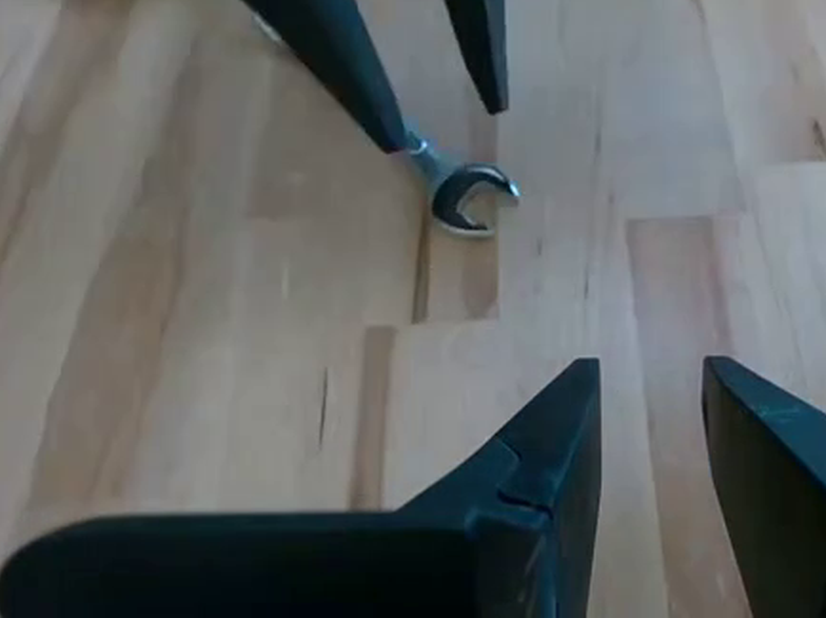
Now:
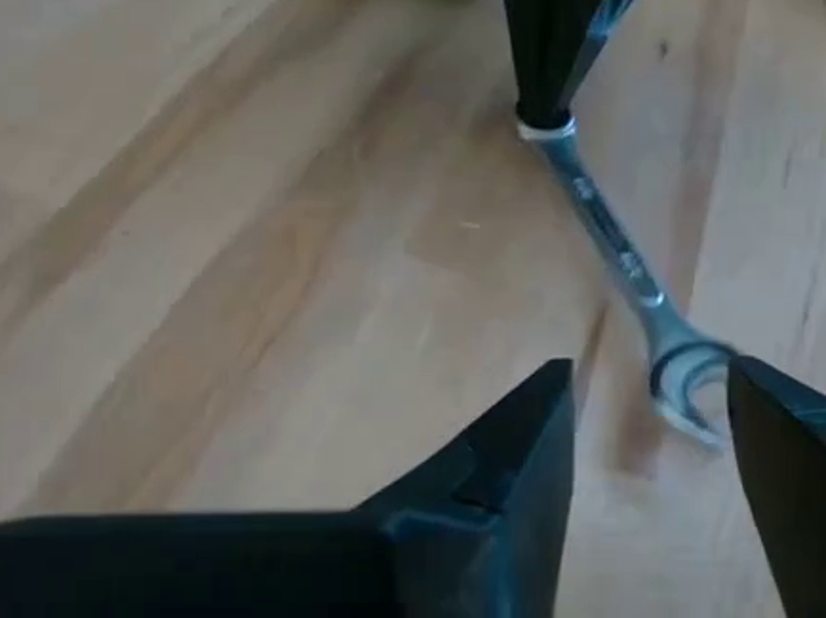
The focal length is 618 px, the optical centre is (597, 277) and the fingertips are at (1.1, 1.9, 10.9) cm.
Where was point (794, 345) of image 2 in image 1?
[592, 177]
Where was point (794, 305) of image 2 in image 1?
[586, 142]
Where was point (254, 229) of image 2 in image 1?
[115, 247]
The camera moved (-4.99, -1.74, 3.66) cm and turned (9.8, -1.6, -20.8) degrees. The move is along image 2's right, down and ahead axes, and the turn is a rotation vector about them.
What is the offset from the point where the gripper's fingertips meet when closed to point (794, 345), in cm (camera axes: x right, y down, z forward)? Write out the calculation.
Match in image 1: (592, 177)
Lens distortion: small
With the camera's turn undone = (592, 177) rotated by (-9.8, 1.6, 20.8) degrees = (625, 289)
Shift in x = 625 - 794 = -169 px
Pixels from centre = 625 - 597 = 28 px
Depth = (focal length · move right - pixels from centre · move ahead) / shift = (618 · (-4.99) - 28 · 3.66) / (-169) = (-3083.82 - 102.48) / (-169) = -3186.3 / (-169) = 18.9 cm
Right of the camera = (x - centre x) · depth / focal length = (794 - 597) · 18.9 / 618 = 6.0 cm
Down from the camera = (y - centre y) · depth / focal length = (345 - 277) · 18.9 / 618 = 2.1 cm
Offset = (right, down, depth) - fingertips = (6.0, 2.1, 18.9) - (1.1, 1.9, 10.9) = (4.9, 0.2, 8.0) cm
Is that point where the fingertips would close? no
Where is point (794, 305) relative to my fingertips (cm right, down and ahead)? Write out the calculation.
Match in image 1: (586, 142)
Lens distortion: small
With the camera's turn undone = (586, 142) rotated by (-9.8, 1.6, 20.8) degrees = (632, 255)
Shift in x = 632 - 794 = -162 px
Pixels from centre = 632 - 597 = 35 px
Depth = (focal length · move right - pixels from centre · move ahead) / shift = (618 · (-4.99) - 35 · 3.66) / (-162) = (-3083.82 - 128.1) / (-162) = -3211.92 / (-162) = 19.8 cm
Right of the camera = (x - centre x) · depth / focal length = (794 - 597) · 19.8 / 618 = 6.3 cm
Down from the camera = (y - centre y) · depth / focal length = (305 - 277) · 19.8 / 618 = 0.9 cm
Offset = (right, down, depth) - fingertips = (6.3, 0.9, 19.8) - (1.1, 1.9, 10.9) = (5.2, -1.0, 8.9) cm
Is that point where the fingertips would close? no
